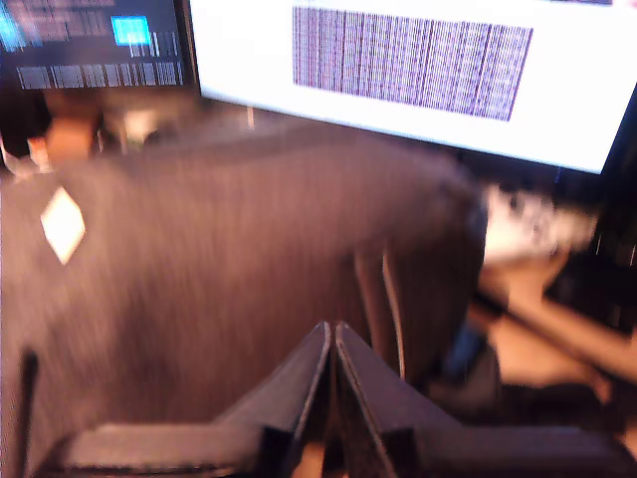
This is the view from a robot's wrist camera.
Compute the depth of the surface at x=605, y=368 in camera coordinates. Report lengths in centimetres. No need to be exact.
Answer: 40
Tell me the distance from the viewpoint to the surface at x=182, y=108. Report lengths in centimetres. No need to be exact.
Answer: 70
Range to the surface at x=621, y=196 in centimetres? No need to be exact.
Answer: 49
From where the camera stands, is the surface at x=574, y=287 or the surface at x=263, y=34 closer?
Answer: surface at x=574, y=287
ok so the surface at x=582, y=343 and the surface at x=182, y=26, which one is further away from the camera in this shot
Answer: surface at x=182, y=26
